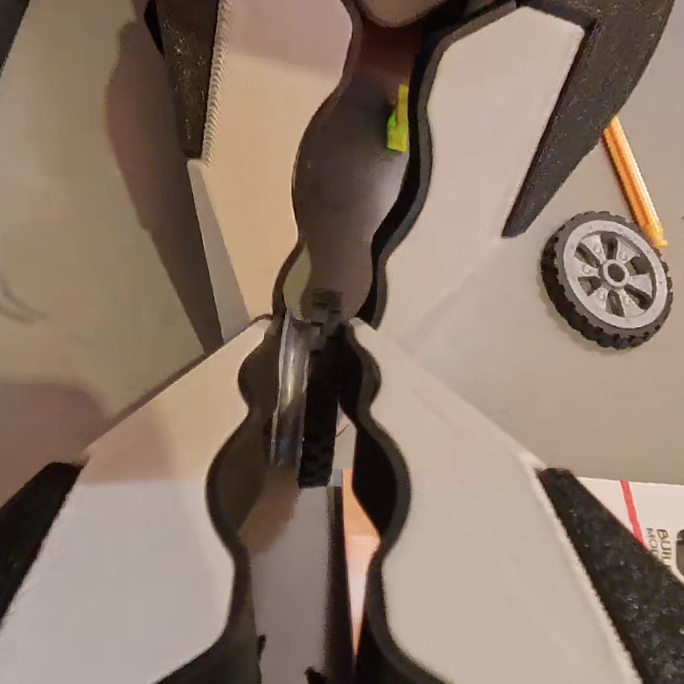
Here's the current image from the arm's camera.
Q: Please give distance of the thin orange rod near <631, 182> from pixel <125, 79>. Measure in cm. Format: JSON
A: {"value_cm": 17}
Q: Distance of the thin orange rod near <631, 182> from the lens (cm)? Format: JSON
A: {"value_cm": 25}
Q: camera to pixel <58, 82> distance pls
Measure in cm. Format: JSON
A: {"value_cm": 20}
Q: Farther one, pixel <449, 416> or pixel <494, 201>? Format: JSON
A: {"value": "pixel <494, 201>"}
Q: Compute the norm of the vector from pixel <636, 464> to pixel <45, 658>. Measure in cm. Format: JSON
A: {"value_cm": 19}
